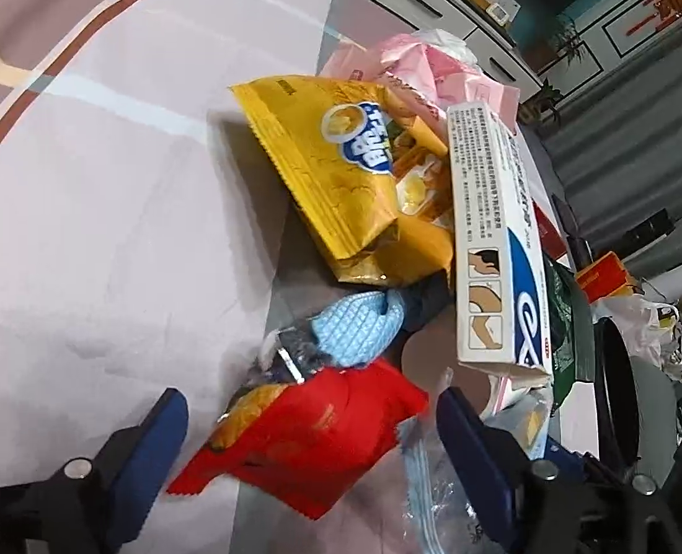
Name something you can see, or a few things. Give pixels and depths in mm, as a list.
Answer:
- red snack wrapper (308, 445): 111 mm
- white carton (487, 241): 146 mm
- table (48, 217): 115 mm

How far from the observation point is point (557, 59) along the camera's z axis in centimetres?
182.6

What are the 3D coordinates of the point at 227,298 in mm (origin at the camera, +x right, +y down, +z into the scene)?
(-46, 9, 150)

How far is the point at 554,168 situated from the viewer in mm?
2342

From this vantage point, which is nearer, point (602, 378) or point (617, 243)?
point (602, 378)

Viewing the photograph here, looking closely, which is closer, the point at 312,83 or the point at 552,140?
the point at 312,83

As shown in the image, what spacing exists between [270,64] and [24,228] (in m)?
0.19

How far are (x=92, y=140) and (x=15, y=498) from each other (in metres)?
0.15

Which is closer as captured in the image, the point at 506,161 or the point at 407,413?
the point at 407,413

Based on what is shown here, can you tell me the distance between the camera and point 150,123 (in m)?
0.16

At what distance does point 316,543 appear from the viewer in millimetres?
127

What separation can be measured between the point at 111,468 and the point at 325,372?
74 millimetres

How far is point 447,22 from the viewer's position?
1.54 metres

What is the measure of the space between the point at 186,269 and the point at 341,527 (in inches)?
4.98

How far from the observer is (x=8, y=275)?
99mm

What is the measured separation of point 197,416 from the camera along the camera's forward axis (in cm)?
12.4

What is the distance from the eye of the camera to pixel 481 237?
5.82 inches

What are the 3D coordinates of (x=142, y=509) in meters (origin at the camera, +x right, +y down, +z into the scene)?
(-0.043, 0.051, 0.064)
